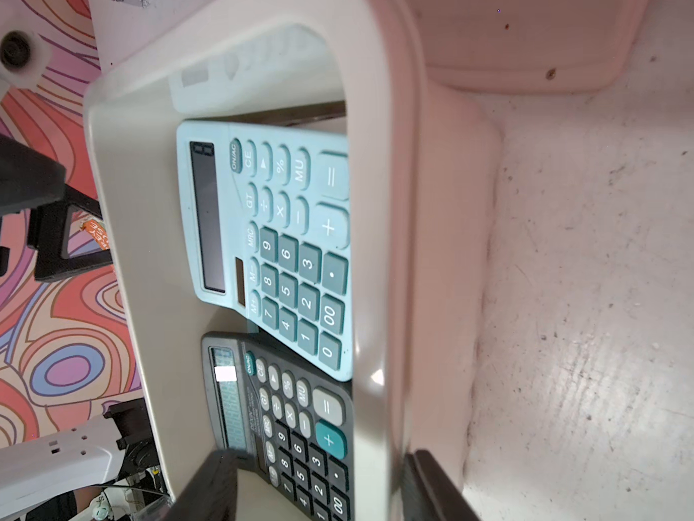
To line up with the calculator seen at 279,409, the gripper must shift left.
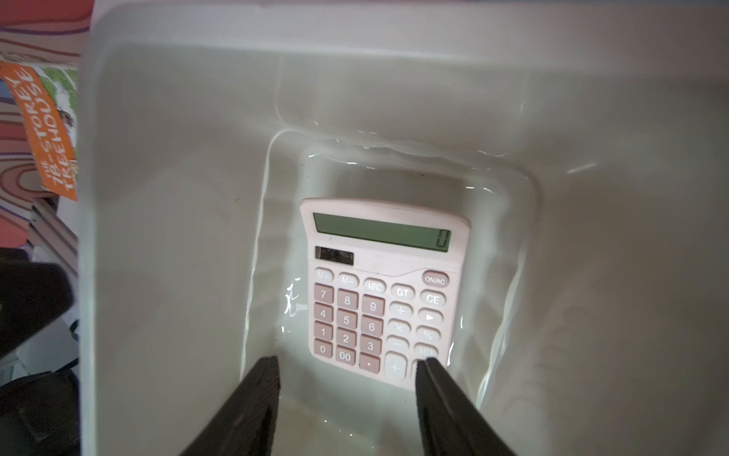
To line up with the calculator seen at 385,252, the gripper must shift right.
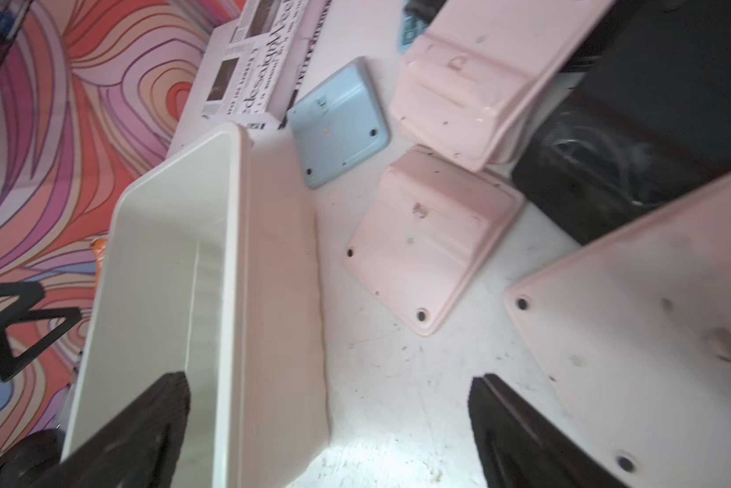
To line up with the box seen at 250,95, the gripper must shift left.
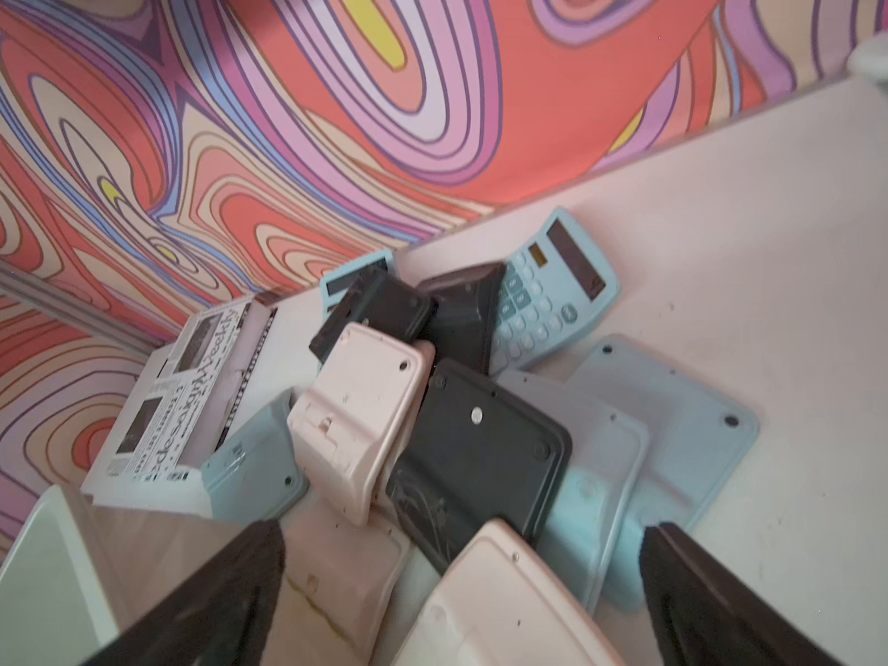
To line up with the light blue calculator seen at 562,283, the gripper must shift right.
